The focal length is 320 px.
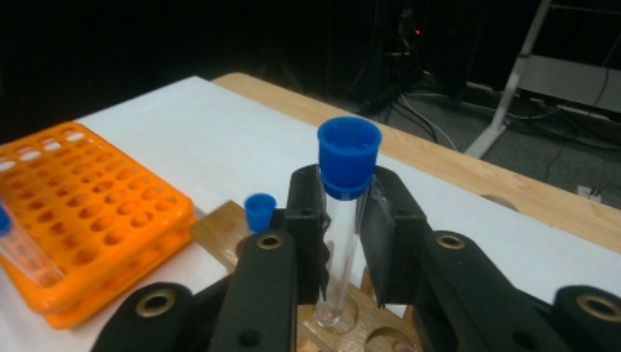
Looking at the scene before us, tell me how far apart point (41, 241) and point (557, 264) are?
42.3cm

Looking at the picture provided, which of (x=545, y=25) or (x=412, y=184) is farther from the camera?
(x=545, y=25)

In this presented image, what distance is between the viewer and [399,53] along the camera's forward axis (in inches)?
69.12

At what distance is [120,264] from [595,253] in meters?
0.398

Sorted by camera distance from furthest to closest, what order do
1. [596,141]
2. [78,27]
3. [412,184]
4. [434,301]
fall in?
[596,141] > [78,27] > [412,184] > [434,301]

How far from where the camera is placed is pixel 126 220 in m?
0.257

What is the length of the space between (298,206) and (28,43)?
3.982ft

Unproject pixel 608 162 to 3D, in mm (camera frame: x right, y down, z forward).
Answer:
(1351, -61, 1431)

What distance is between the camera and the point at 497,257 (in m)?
0.282

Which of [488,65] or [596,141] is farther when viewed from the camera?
[488,65]

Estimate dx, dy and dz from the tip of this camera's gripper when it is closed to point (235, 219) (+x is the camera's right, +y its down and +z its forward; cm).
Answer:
(-5.7, 2.2, 9.4)

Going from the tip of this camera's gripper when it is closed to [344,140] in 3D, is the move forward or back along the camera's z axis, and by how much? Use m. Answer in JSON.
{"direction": "back", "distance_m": 0.039}

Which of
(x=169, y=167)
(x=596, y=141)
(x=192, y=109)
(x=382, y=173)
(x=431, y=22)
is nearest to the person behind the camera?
(x=382, y=173)

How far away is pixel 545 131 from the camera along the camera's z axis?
5.318ft

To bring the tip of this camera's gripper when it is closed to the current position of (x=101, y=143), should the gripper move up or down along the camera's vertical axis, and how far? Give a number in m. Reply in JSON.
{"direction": "up", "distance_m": 0.042}

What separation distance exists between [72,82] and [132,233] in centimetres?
107.5

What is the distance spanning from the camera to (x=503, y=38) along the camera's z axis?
179.5cm

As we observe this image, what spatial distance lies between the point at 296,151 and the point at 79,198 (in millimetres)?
236

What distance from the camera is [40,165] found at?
0.322 meters

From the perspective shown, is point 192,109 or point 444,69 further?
point 444,69

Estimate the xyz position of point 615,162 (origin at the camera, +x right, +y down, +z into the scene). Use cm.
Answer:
(138.2, -6.0, 142.9)

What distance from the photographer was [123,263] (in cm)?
23.4

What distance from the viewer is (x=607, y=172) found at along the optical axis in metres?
1.373

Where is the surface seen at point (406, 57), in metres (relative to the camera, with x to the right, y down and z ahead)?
(0.552, -0.671, 1.815)

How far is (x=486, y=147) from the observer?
1476 millimetres

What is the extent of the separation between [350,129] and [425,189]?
1.004 ft

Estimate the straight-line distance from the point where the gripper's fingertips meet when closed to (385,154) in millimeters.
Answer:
343
